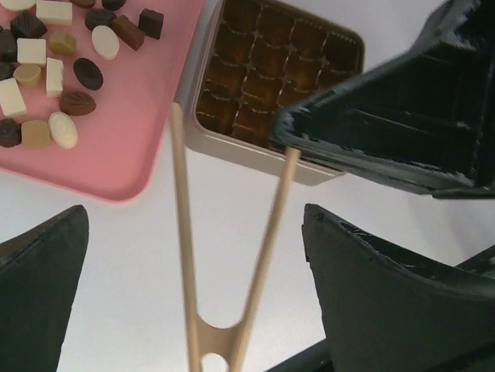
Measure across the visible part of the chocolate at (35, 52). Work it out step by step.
Real size ≈ 2.8 cm
Opposite edges: (17, 52), (46, 52)
Apparent size = 46 - 17 = 29 px
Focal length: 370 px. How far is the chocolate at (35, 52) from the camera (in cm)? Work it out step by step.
Distance from the camera = focal length × real size / apparent size = 370 × 2.8 / 29 = 35.7 cm
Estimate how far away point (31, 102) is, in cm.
37.0
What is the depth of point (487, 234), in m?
0.486
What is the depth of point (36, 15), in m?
0.381
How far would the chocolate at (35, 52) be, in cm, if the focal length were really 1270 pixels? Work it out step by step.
Distance from the camera = focal length × real size / apparent size = 1270 × 2.8 / 29 = 122.6 cm
